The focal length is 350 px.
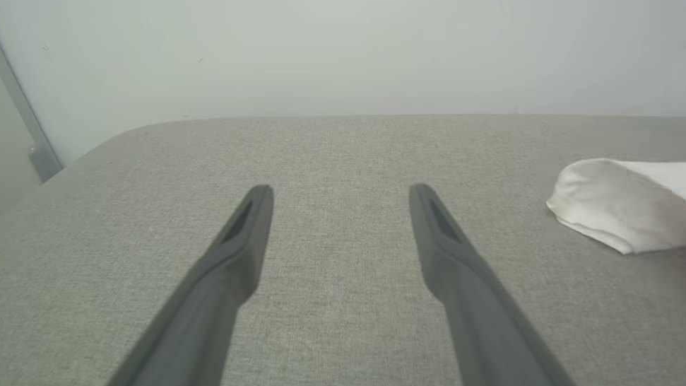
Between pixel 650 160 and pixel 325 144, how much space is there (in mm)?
345

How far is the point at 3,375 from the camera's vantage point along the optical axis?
207mm

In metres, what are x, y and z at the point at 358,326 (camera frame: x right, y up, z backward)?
(0.009, -0.082, -0.216)

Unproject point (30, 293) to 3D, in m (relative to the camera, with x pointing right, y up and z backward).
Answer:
(-0.230, -0.074, -0.255)

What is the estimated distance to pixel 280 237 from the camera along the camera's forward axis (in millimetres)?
278

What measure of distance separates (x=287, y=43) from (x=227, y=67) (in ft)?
0.420

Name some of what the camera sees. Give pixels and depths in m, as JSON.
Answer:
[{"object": "white wall", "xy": [355, 20], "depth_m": 0.571}]

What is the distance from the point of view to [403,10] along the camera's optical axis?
555 mm

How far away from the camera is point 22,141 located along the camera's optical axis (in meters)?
0.724

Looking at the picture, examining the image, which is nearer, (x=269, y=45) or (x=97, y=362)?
(x=97, y=362)

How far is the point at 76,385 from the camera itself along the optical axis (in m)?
0.201

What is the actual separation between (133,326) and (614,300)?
310 mm

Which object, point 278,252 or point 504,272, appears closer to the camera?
point 504,272

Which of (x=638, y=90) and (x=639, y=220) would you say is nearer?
(x=639, y=220)

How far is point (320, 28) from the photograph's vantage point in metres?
0.585

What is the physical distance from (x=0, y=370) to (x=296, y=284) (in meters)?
0.186

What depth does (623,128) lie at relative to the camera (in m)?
0.406

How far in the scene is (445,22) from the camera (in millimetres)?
560
